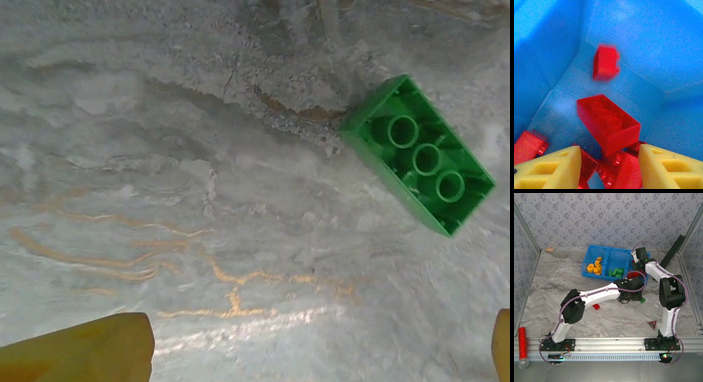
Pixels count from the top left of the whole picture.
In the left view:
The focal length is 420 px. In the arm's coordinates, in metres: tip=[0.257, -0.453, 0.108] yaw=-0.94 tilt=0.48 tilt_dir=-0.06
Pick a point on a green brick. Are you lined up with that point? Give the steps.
Green brick: at (417, 153)
Going straight down, the gripper lands at: (257, 247)
Error right in the image ~ 0.067 m
Error up in the image ~ 0.039 m
Image right, in the arm's axes = (cos(yaw), sin(yaw)) = (cos(-0.94), sin(-0.94)) = (0.590, -0.808)
Image up, in the arm's axes = (-sin(yaw), cos(yaw)) = (0.808, 0.590)
Move = error right * image right + error up * image up = 0.067 * (0.590, -0.808) + 0.039 * (0.808, 0.590) = (0.071, -0.031) m
Goal = tip + move = (0.257, -0.453) + (0.071, -0.031) = (0.328, -0.484) m
Length of the move = sqrt(0.071**2 + (-0.031)**2) = 0.077 m
Lined up (within 0.02 m)? 0.077 >= 0.02, so no
